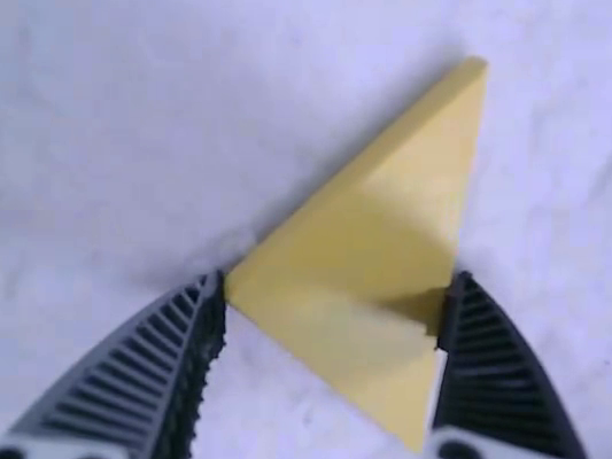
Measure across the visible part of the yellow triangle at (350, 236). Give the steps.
Physical size ≈ 3.8 cm
Edges: (281, 225), (454, 255)
Apparent size = √((454 − 281)² + (255 − 225)²) = 176 px
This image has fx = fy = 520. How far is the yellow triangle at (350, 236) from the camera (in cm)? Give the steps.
Distance from the camera = focal length × physical size ÷ apparent size = 520 × 3.8 ÷ 176 = 11.2 cm
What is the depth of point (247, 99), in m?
0.106
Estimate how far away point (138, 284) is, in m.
0.123
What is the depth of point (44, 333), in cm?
13.0
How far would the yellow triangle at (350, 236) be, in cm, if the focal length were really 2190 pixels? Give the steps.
Distance from the camera = focal length × physical size ÷ apparent size = 2190 × 3.8 ÷ 176 = 47.3 cm
